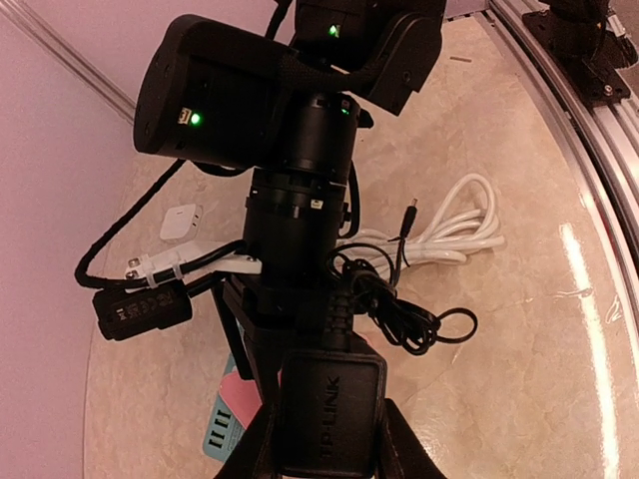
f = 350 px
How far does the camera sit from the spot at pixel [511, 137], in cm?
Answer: 32.8
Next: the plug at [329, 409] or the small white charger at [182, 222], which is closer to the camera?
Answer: plug
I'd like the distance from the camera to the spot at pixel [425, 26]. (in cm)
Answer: 15.0
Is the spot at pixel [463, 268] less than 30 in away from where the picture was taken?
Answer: yes
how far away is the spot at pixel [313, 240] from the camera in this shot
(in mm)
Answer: 190
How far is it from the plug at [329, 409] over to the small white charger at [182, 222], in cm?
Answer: 45.3
